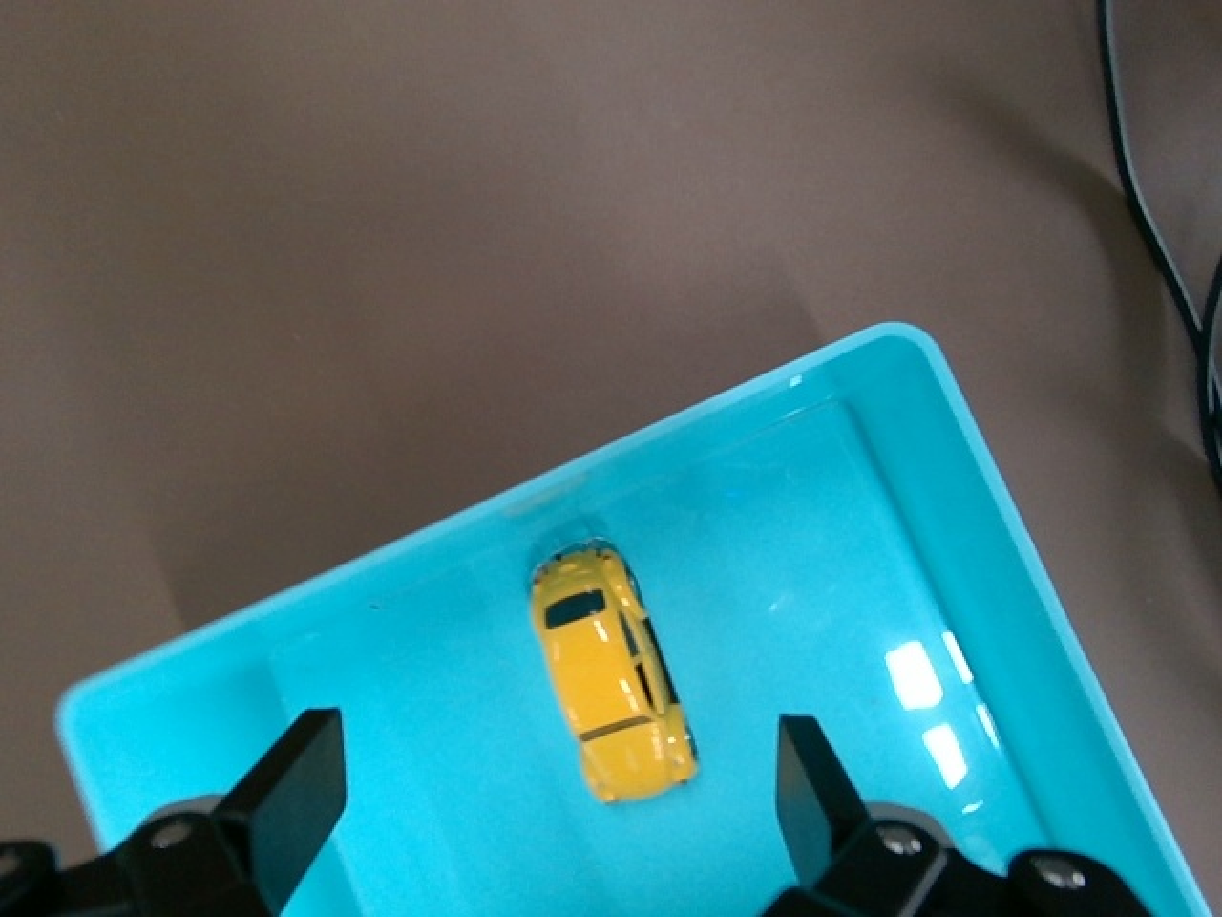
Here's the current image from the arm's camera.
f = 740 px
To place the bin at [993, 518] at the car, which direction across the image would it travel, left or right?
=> Left
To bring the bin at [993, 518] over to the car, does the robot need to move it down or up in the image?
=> Down
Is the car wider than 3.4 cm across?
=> Yes
